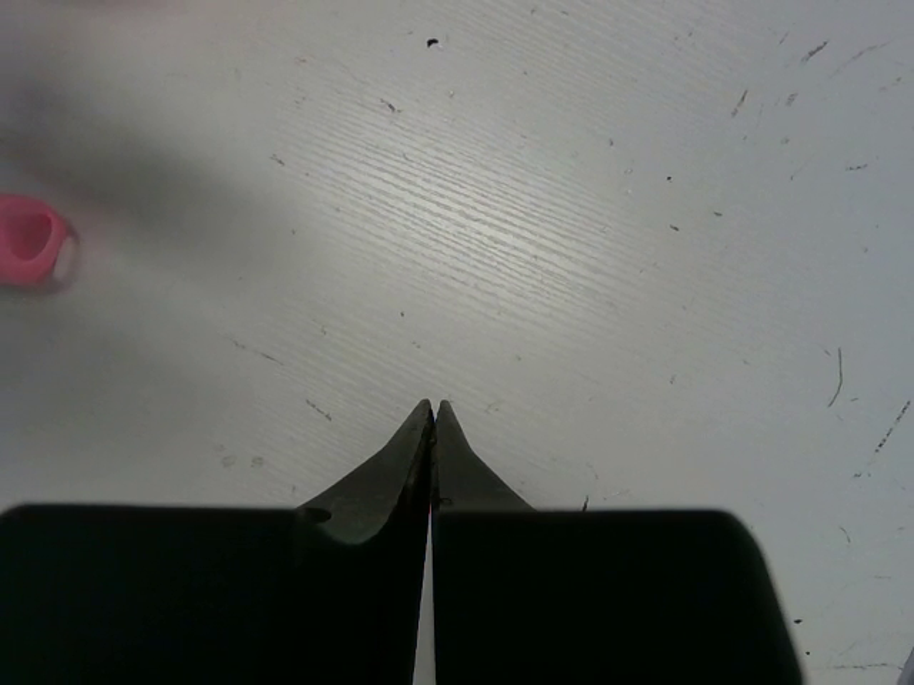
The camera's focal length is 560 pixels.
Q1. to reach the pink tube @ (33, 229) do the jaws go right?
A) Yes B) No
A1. B)

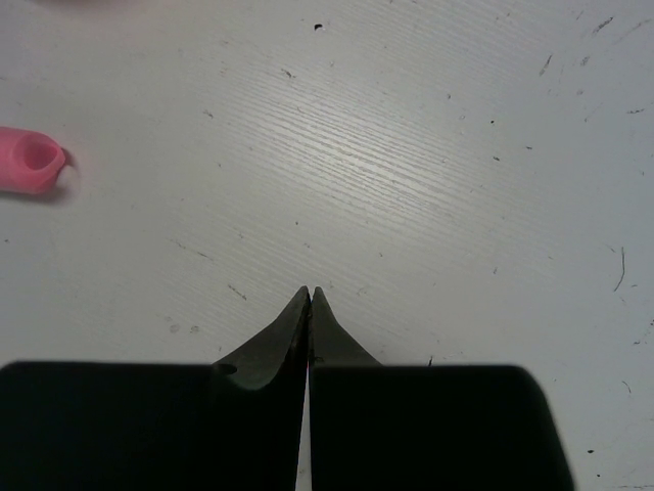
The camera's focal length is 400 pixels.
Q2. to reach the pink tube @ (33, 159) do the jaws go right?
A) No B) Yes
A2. A)

